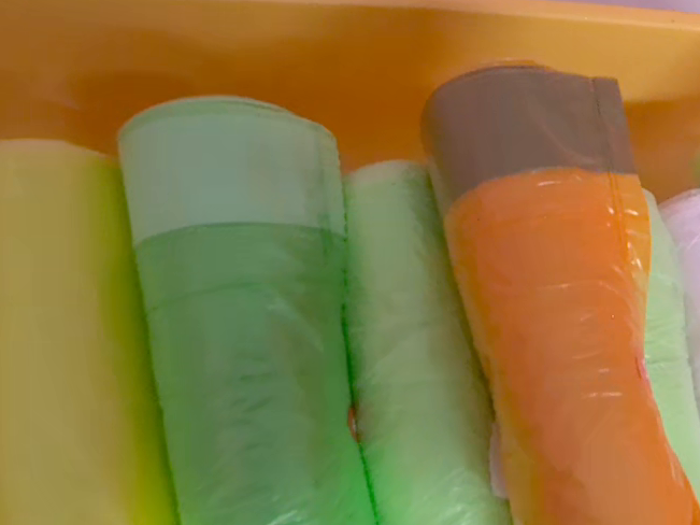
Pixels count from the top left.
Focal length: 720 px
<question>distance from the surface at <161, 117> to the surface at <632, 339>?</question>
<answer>about 120 mm</answer>
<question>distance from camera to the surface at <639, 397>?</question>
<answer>about 150 mm</answer>
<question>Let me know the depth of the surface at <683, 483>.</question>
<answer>about 145 mm</answer>
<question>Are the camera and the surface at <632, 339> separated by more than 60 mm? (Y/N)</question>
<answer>Y</answer>
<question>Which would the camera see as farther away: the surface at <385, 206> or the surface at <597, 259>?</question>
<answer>the surface at <385, 206></answer>
